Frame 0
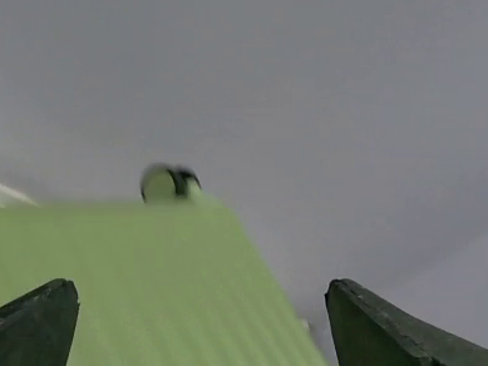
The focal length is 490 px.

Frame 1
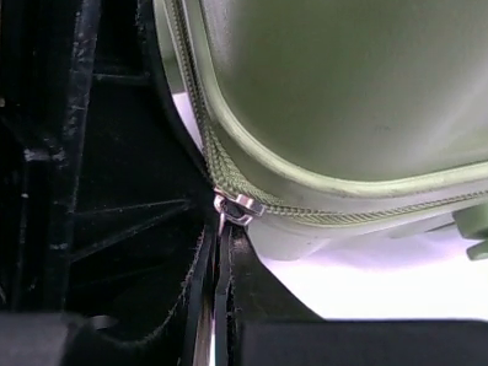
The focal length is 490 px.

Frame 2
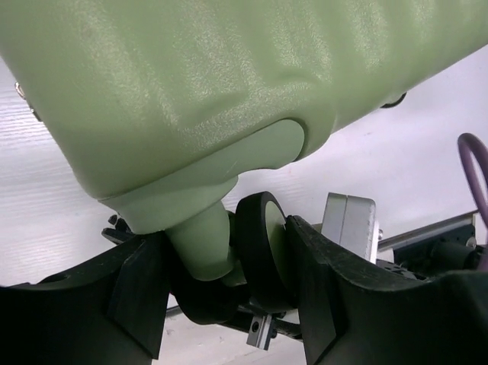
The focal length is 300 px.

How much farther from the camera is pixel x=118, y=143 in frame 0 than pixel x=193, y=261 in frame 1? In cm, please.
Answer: 53.9 centimeters
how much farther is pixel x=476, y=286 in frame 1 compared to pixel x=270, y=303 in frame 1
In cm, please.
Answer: 16.3 centimeters
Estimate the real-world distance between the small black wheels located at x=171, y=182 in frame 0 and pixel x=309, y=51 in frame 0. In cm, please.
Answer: 23.0 centimeters
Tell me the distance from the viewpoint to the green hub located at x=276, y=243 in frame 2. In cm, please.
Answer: 12.8 centimeters
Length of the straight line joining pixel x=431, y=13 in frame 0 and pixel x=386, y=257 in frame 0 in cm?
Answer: 49.5 centimeters
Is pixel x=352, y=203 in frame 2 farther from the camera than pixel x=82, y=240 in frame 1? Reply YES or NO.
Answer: YES
